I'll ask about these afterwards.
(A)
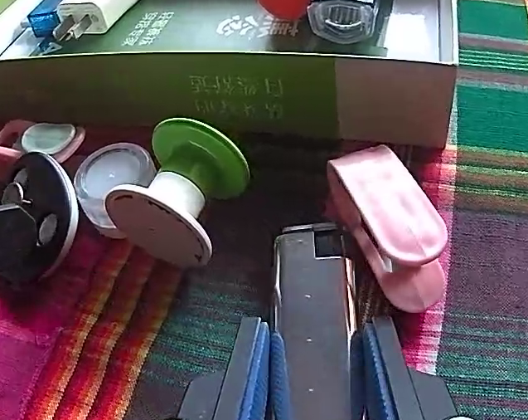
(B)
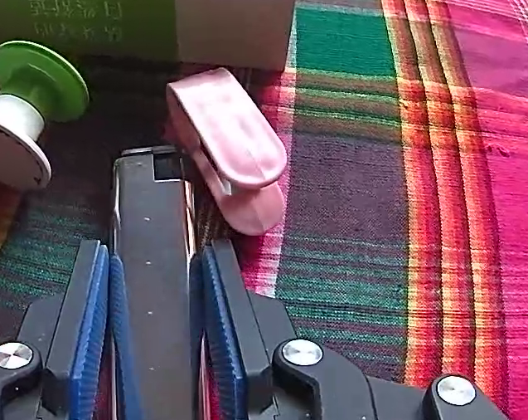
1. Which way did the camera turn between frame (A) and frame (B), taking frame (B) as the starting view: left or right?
left
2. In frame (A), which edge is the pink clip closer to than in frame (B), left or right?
right
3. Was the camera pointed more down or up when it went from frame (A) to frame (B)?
down
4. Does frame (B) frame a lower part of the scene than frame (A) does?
yes
